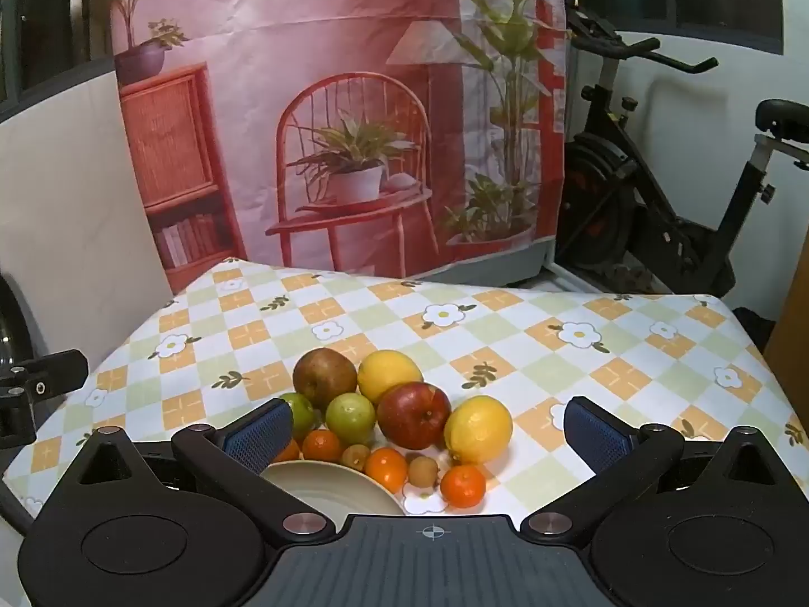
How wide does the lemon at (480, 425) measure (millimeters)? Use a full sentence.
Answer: To fit around the lemon at (480, 425), the fingers should spread 60 millimeters.
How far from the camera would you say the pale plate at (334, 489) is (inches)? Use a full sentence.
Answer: In camera coordinates, the pale plate at (334, 489) has a depth of 12.6 inches.
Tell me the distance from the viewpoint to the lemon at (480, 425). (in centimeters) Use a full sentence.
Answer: The lemon at (480, 425) appears at a camera distance of 33.1 centimeters.
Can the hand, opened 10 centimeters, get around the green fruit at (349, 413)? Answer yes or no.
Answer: Yes
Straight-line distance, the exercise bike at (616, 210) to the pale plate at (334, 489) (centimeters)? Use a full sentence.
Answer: Measured in 3D, the distance from the exercise bike at (616, 210) to the pale plate at (334, 489) is 127.2 centimeters.
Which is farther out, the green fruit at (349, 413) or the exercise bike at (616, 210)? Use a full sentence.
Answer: Comparing how far the green fruit at (349, 413) and the exercise bike at (616, 210) are from the camera, the farther is the exercise bike.
